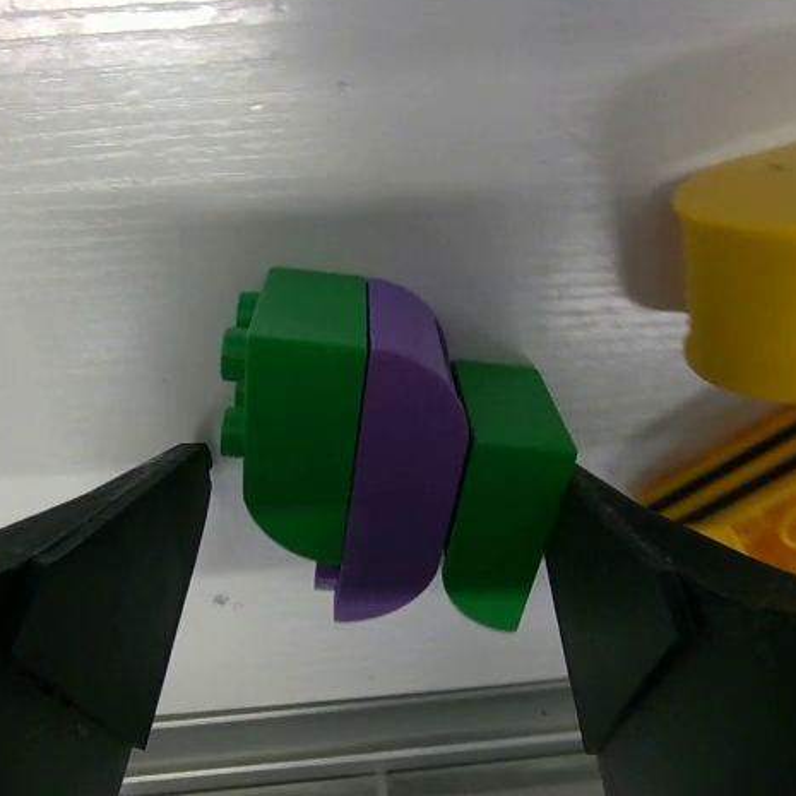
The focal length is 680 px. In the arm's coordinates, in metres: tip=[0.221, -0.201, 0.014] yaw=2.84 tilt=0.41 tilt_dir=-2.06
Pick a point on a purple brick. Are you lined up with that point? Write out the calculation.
Purple brick: at (413, 437)
Where the gripper would land: (368, 466)
Error right in the image ~ 0.007 m
Error up in the image ~ 0.025 m
Image right, in the arm's axes = (cos(yaw), sin(yaw)) = (cos(2.84), sin(2.84)) = (-0.955, 0.297)
Image up, in the arm's axes = (-sin(yaw), cos(yaw)) = (-0.297, -0.955)
Move = error right * image right + error up * image up = 0.007 * (-0.955, 0.297) + 0.025 * (-0.297, -0.955) = (-0.014, -0.022) m
Target = tip + move = (0.221, -0.201) + (-0.014, -0.022) = (0.207, -0.223) m
Distance to move = sqrt((-0.014)**2 + (-0.022)**2) = 0.026 m
Lined up (within 0.02 m)? 0.026 >= 0.02, so no
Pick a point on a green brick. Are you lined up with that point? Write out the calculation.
Green brick: at (522, 454)
Where the gripper would land: (368, 466)
Error right in the image ~ 0.026 m
Error up in the image ~ 0.022 m
Image right, in the arm's axes = (cos(yaw), sin(yaw)) = (cos(2.84), sin(2.84)) = (-0.955, 0.297)
Image up, in the arm's axes = (-sin(yaw), cos(yaw)) = (-0.297, -0.955)
Move = error right * image right + error up * image up = 0.026 * (-0.955, 0.297) + 0.022 * (-0.297, -0.955) = (-0.031, -0.013) m
Target = tip + move = (0.221, -0.201) + (-0.031, -0.013) = (0.190, -0.214) m
Distance to move = sqrt((-0.031)**2 + (-0.013)**2) = 0.034 m
Lined up (within 0.02 m)? 0.034 >= 0.02, so no
